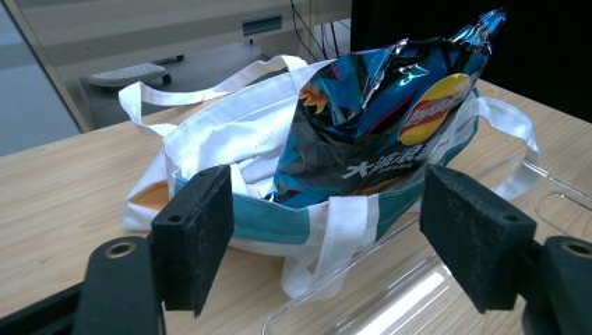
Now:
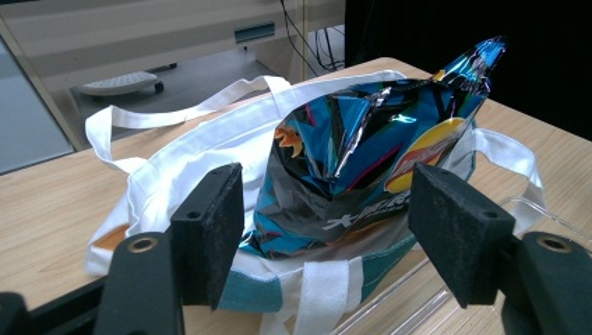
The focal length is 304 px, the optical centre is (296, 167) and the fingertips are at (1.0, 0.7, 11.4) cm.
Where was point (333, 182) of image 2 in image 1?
[355, 126]
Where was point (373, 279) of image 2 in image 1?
[387, 219]
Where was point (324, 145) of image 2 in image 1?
[349, 93]
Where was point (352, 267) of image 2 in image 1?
[370, 201]
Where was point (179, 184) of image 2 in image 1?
[206, 149]
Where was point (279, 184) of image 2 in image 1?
[303, 141]
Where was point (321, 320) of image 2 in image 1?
[344, 244]
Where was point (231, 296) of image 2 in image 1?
[264, 227]
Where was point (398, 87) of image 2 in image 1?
[413, 40]
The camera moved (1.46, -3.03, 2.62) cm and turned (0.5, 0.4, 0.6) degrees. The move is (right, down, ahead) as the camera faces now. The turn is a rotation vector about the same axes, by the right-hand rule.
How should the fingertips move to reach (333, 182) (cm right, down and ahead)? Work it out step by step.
In image 1: (355, 126)
Lens distortion: small
With the camera's turn undone = (355, 126) rotated by (-0.5, -0.4, -0.6) degrees = (352, 128)
Shift in y = 128 - 182 = -54 px
Pixels from centre = 128 - 167 = -39 px
Depth = (focal length * move down - pixels from centre * move ahead) / shift = (304 * (-3.03) - (-39) * 2.62) / (-54) = (-921.12 - (-102.18)) / (-54) = -818.94 / (-54) = 15.2 cm
Right of the camera = (x - centre x) * depth / focal length = (333 - 296) * 15.2 / 304 = 1.8 cm
Down from the camera = (y - centre y) * depth / focal length = (182 - 167) * 15.2 / 304 = 0.8 cm
From the fingertips = (right, down, depth) - fingertips = (1.8, 0.8, 15.2) - (1.0, 0.7, 11.4) = (0.8, 0.1, 3.8) cm
Between the fingers? no
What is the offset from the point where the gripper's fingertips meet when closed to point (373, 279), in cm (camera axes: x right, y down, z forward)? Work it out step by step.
In image 1: (387, 219)
Lens distortion: small
With the camera's turn undone = (387, 219) rotated by (-0.5, -0.4, -0.6) degrees = (385, 221)
Shift in y = 221 - 279 = -58 px
Pixels from centre = 221 - 167 = 54 px
Depth = (focal length * move down - pixels from centre * move ahead) / shift = (304 * (-3.03) - 54 * 2.62) / (-58) = (-921.12 - 141.48) / (-58) = -1062.6 / (-58) = 18.3 cm
Right of the camera = (x - centre x) * depth / focal length = (373 - 296) * 18.3 / 304 = 4.6 cm
Down from the camera = (y - centre y) * depth / focal length = (279 - 167) * 18.3 / 304 = 6.7 cm
From the fingertips = (right, down, depth) - fingertips = (4.6, 6.7, 18.3) - (1.0, 0.7, 11.4) = (3.6, 6.0, 6.9) cm
Between the fingers? no
